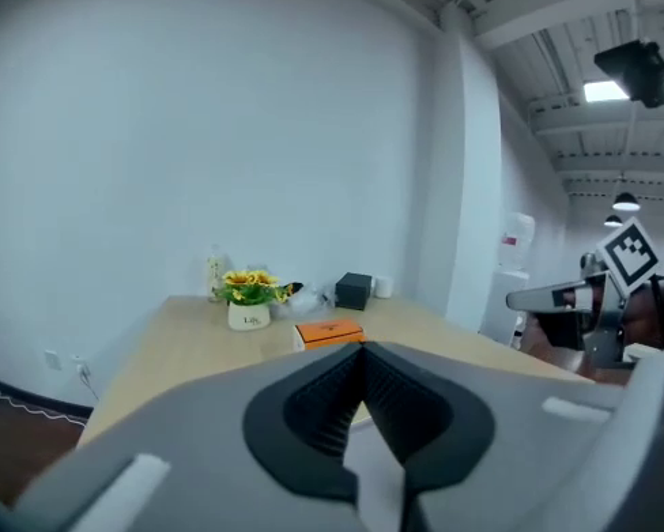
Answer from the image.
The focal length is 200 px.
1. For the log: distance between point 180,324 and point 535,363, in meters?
Looks like 1.048 m.
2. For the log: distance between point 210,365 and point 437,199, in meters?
Looks like 1.309 m.
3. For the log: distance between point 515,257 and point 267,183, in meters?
Looks like 1.810 m.
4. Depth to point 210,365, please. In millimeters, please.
Looks like 430 mm.
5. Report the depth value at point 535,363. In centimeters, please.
Around 39.0 cm.
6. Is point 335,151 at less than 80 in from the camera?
Yep.
